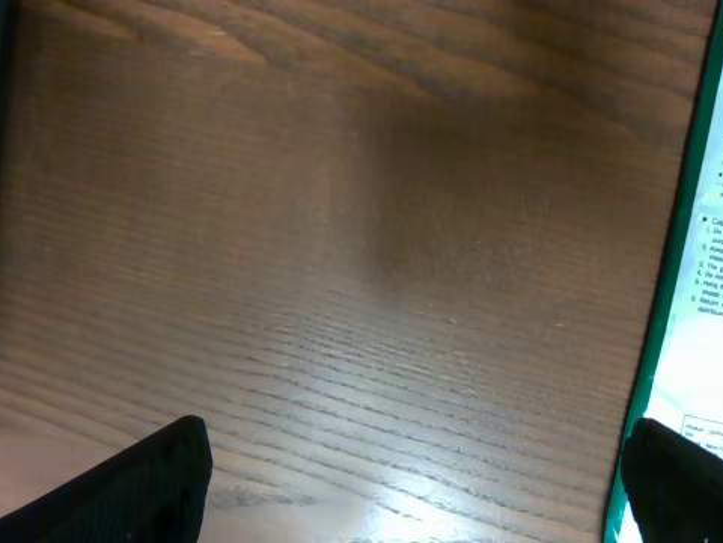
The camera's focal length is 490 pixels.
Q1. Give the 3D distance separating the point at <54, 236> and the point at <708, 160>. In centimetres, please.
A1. 27.9 cm.

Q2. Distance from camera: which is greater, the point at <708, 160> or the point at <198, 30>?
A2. The point at <198, 30>.

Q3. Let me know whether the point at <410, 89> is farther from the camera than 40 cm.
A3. No.

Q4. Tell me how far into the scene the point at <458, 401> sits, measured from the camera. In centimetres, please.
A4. 20.5 cm.

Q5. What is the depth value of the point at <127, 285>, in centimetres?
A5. 22.6 cm.

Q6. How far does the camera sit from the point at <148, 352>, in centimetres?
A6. 22.5 cm.

